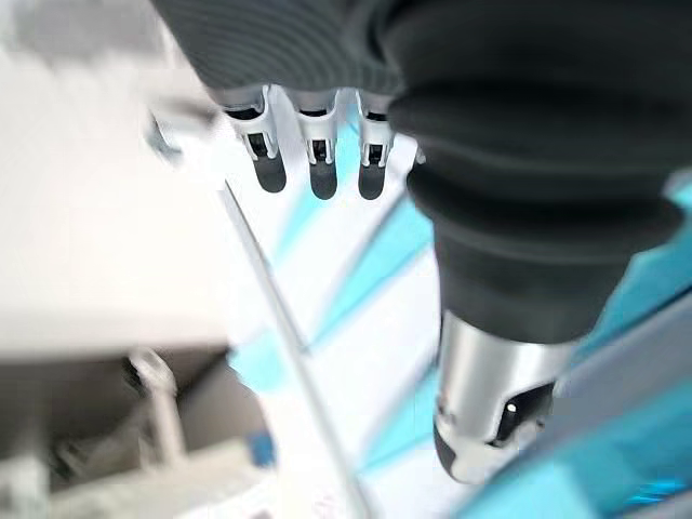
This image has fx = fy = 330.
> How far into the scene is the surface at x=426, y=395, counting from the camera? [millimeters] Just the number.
238
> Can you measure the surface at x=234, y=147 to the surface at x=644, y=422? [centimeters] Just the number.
51.2
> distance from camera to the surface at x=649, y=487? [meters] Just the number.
0.157
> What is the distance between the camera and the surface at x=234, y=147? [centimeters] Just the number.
48.0
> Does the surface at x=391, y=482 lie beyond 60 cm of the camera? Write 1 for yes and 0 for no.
0
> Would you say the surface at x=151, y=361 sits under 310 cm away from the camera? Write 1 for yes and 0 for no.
1
